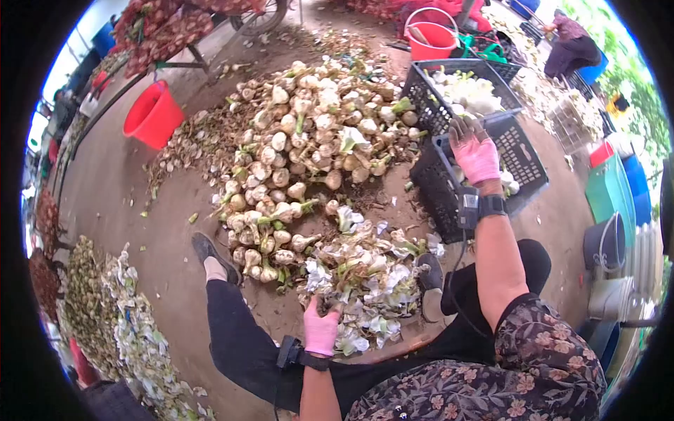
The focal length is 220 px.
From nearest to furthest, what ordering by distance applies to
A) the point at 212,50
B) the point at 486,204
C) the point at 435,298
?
the point at 486,204, the point at 435,298, the point at 212,50

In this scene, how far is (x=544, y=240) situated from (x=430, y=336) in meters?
0.803

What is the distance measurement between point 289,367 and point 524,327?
1.228 feet

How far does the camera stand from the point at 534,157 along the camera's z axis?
0.514 m

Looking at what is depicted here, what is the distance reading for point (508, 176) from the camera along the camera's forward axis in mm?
633

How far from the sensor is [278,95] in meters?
0.598

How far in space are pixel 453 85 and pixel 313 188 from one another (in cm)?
68.5

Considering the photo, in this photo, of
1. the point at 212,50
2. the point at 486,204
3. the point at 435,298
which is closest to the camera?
the point at 486,204

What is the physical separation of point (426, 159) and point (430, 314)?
47.5 centimetres

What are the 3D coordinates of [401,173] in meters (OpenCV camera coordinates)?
(0.227, -0.131, 0.731)

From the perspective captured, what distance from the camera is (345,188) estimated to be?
2.327 feet

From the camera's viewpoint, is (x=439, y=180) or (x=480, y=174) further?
(x=439, y=180)

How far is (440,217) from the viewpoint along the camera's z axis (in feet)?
2.148

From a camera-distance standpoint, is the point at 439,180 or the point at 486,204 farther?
the point at 439,180

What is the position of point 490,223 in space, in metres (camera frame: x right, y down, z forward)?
(0.247, 0.023, 0.286)

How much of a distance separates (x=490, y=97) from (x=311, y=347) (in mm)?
1002

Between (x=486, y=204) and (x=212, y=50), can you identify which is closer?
(x=486, y=204)

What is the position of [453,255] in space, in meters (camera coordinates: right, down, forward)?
(0.402, 0.158, 0.665)

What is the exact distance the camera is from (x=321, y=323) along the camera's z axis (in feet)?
1.113

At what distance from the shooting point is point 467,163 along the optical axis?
341 millimetres

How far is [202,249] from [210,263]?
0.071 meters

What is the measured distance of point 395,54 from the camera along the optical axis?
0.890 meters

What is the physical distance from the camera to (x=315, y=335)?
13.01 inches
